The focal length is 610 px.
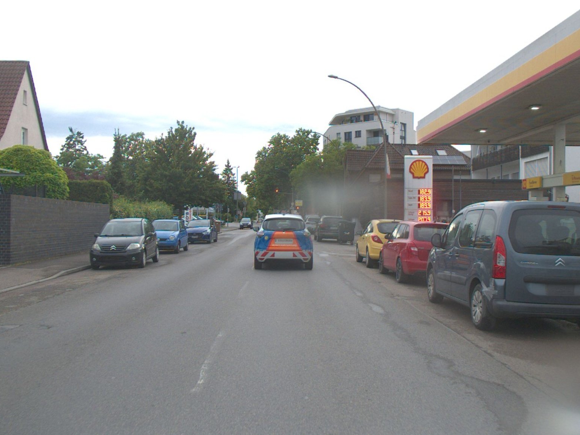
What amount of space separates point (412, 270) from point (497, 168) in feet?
145

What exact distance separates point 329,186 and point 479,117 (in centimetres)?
4789

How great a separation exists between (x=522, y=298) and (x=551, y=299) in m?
0.37

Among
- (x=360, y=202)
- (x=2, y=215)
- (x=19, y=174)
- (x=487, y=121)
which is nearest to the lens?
(x=2, y=215)

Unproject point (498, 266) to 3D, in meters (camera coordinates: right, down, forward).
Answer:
(2.76, 0.62, 8.07)

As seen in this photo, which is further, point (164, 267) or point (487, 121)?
point (487, 121)

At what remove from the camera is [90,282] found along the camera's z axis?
584 inches

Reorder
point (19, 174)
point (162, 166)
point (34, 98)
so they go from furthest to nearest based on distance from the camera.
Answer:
1. point (162, 166)
2. point (34, 98)
3. point (19, 174)

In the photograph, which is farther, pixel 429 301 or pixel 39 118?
pixel 39 118

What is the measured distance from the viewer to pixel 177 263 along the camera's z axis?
68.9 ft

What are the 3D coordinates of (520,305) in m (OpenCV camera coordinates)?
(2.99, 1.09, 7.90)

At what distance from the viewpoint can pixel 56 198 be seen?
23.8 meters

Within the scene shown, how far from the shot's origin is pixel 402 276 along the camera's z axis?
1451cm

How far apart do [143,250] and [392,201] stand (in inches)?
951

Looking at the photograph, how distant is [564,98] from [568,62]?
564cm

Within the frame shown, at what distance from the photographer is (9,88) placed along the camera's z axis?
37465mm

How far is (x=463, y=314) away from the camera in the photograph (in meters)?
9.69

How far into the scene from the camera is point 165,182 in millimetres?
49755

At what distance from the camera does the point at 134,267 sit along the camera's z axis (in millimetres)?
19233

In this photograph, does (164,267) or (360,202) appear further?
(360,202)

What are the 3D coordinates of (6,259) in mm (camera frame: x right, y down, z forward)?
(-8312, 1178, 17937)

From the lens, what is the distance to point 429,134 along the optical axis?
2766 centimetres

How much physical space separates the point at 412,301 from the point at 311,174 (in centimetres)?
6184
